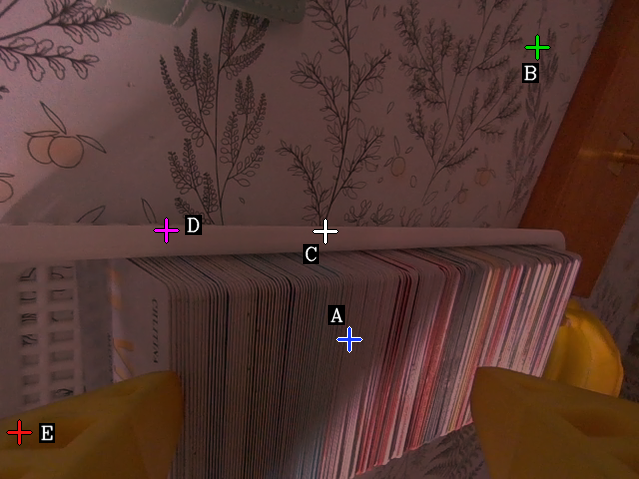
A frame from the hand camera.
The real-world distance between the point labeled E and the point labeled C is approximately 3.3 inches.
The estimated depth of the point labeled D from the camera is 3.7 inches.
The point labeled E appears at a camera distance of 2.6 inches.
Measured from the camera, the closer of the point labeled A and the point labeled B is the point labeled A.
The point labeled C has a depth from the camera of 4.8 inches.
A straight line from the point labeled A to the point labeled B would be 7.8 inches long.
